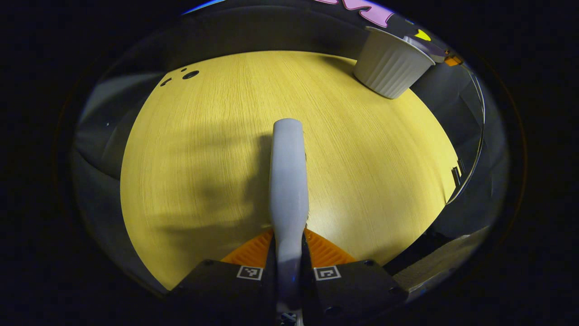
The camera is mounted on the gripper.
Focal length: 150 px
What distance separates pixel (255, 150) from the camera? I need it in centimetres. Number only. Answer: 18.0
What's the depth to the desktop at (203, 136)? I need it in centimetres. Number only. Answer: 17.8
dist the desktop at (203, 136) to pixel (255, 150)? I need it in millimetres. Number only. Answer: 85
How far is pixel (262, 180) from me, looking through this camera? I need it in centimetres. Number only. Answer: 16.9
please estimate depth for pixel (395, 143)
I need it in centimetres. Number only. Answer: 21.9
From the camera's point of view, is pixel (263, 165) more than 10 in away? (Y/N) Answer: N
